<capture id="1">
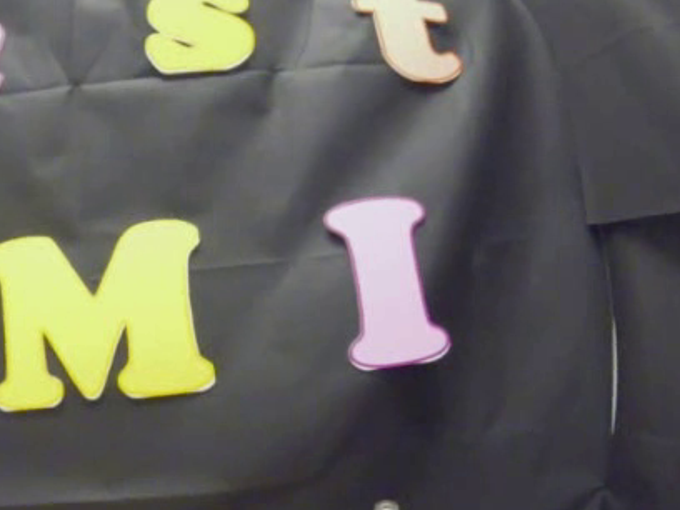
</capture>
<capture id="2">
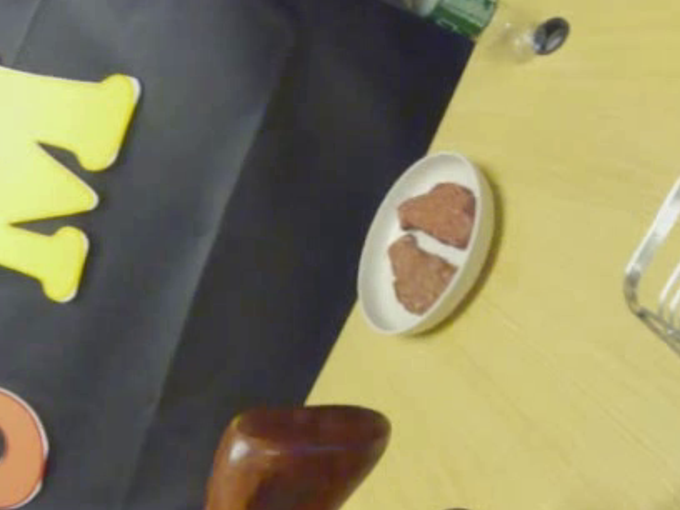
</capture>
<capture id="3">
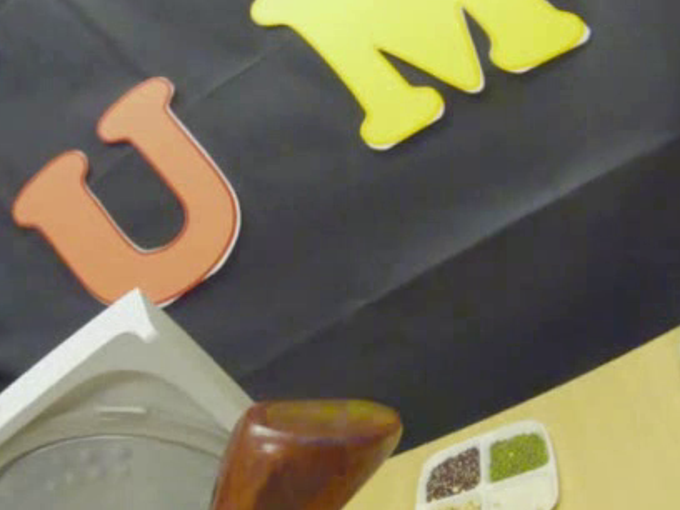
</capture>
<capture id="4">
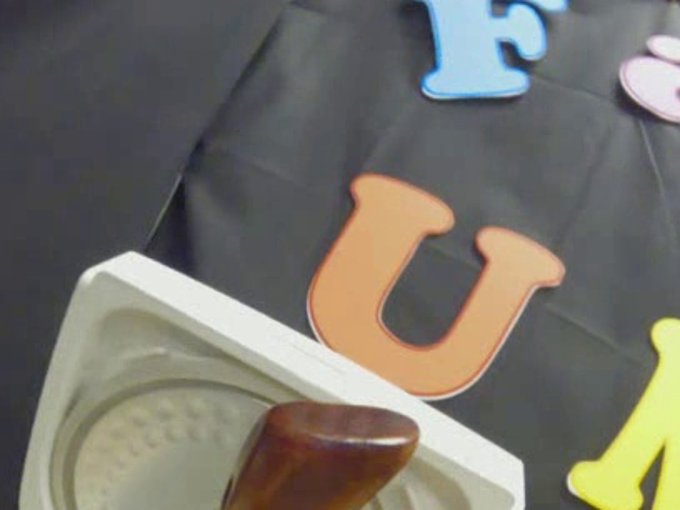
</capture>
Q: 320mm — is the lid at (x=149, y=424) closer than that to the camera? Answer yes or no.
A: yes
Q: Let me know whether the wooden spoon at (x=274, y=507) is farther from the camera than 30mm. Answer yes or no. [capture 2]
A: yes
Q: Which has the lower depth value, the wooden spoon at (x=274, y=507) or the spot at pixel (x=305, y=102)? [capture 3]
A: That would be the wooden spoon at (x=274, y=507).
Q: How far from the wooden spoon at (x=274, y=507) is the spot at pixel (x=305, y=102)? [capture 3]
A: Somewhere around 655mm.
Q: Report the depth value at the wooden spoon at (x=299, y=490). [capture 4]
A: About 83mm.
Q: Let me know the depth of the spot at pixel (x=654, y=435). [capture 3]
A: 466mm or so.
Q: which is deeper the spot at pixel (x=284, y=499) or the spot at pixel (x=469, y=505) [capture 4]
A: Probably the spot at pixel (x=469, y=505).
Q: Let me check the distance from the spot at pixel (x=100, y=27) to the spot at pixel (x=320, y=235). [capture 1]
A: That's roughly 631mm.
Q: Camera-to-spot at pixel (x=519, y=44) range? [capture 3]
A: Maybe 630mm.
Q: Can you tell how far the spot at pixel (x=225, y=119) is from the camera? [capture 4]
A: 888mm from the camera.
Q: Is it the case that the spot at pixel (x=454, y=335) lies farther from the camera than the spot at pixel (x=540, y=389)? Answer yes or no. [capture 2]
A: yes
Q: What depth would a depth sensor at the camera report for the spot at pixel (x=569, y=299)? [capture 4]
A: About 703mm from the camera.
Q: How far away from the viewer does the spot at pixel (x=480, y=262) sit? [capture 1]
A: Somewhere near 968mm.
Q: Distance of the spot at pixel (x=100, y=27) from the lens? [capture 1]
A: That's 888mm.
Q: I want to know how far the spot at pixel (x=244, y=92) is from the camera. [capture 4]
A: 895mm from the camera.
